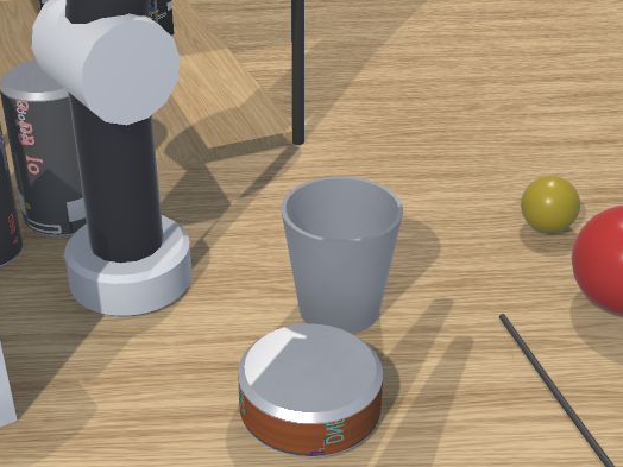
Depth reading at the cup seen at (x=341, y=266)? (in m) 0.628 meters
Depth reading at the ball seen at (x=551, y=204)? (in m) 0.743 meters
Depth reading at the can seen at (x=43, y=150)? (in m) 0.715 meters
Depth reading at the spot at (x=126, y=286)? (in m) 0.666 meters
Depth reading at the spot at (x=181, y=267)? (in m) 0.688 meters
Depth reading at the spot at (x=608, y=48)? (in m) 1.049 meters
